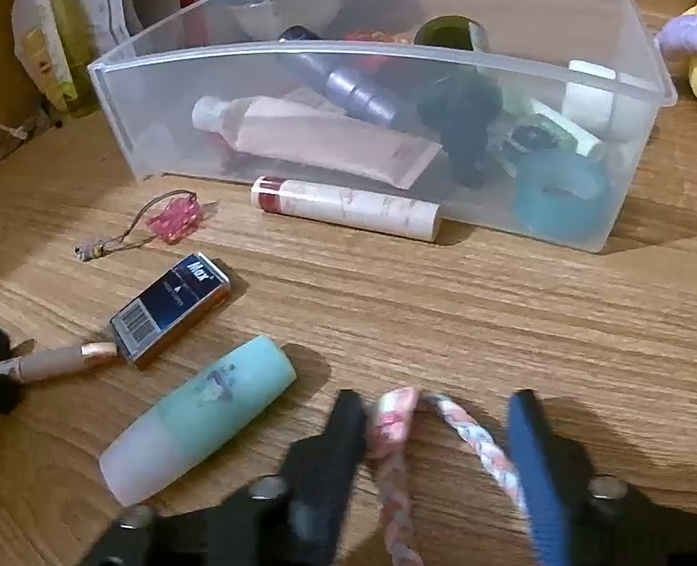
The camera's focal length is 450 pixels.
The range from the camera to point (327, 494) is 77 millimetres.
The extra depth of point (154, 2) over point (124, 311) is 125 millimetres.
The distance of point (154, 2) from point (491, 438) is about 385 millimetres.
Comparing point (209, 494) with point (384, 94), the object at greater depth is point (384, 94).
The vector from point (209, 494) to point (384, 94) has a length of 140 millimetres.
